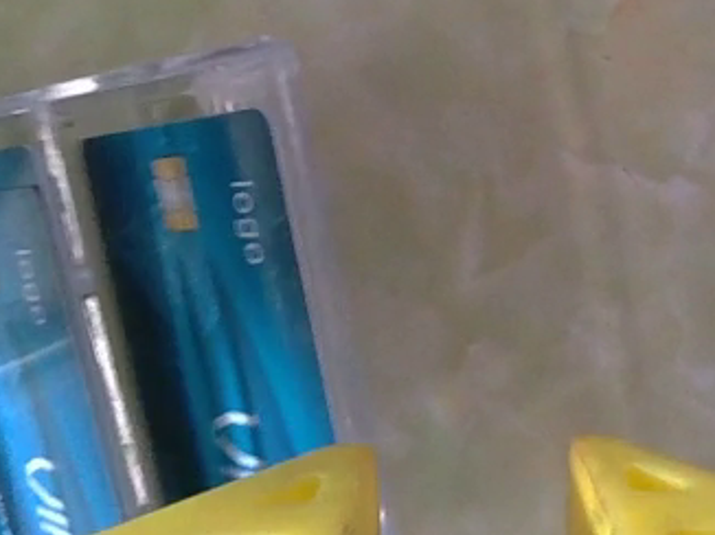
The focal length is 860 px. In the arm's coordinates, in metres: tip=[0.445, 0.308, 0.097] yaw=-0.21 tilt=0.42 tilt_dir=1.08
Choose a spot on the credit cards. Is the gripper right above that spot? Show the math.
Credit cards: at (198, 277)
Spot straight below the gripper: (422, 316)
Offset right in the picture ≈ -0.033 m
Offset up in the picture ≈ 0.017 m
Picture right, in the arm's axes = (cos(yaw), sin(yaw)) = (cos(-0.21), sin(-0.21)) = (0.978, -0.208)
Picture up, in the arm's axes = (-sin(yaw), cos(yaw)) = (0.208, 0.978)
Move = offset right * picture right + offset up * picture up = -0.033 * (0.978, -0.208) + 0.017 * (0.208, 0.978) = (-0.029, 0.023) m
Goal = tip + move = (0.445, 0.308) + (-0.029, 0.023) = (0.416, 0.331) m
Length of the move = sqrt((-0.029)^2 + 0.023^2) = 0.037 m
Lined up (within 0.02 m)? 0.037 >= 0.02, so no
